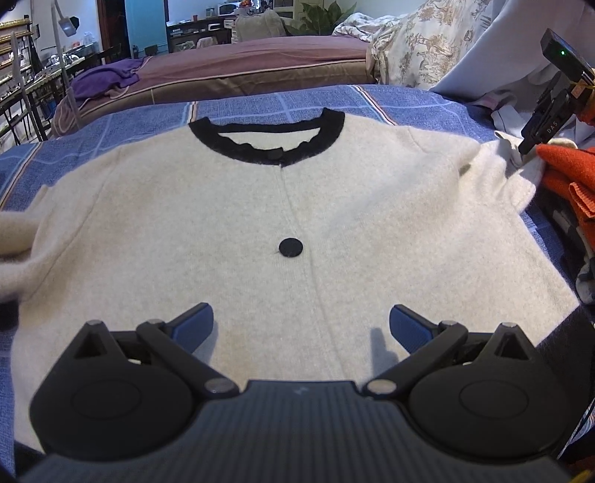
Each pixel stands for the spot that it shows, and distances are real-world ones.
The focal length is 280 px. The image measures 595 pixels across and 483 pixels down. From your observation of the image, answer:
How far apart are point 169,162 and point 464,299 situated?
31.9 centimetres

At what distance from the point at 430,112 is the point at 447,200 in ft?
0.968

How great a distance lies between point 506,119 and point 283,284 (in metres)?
0.583

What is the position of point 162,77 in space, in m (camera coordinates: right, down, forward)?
(-0.435, -0.510, 0.691)

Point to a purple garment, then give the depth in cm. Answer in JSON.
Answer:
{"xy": [108, 80], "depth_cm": 62.5}

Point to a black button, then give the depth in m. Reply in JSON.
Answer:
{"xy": [291, 247], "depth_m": 0.215}

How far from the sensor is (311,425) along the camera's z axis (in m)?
0.047

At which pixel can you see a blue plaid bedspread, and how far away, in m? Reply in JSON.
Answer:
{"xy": [260, 102], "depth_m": 0.425}

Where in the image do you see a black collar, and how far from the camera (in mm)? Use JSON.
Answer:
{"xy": [268, 147], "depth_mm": 319}

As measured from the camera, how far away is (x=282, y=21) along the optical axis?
1777mm

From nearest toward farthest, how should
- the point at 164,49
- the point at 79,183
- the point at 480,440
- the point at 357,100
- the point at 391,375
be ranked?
1. the point at 480,440
2. the point at 391,375
3. the point at 79,183
4. the point at 357,100
5. the point at 164,49

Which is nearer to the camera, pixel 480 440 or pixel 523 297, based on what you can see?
pixel 480 440

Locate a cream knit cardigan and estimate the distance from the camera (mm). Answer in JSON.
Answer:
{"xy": [231, 208], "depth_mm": 243}

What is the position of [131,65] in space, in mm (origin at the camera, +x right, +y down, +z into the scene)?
(-696, -713, 822)

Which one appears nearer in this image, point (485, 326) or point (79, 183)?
point (485, 326)

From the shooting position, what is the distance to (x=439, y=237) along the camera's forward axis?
0.740 ft

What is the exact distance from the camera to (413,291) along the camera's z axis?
190 millimetres

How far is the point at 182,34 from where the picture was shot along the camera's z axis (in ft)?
11.069

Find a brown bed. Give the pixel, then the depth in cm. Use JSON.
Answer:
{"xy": [242, 71], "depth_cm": 76.1}

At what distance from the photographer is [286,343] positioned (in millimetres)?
158

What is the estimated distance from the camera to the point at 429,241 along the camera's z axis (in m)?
0.223

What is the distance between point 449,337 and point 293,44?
1.252 m

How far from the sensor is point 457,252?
0.699 feet
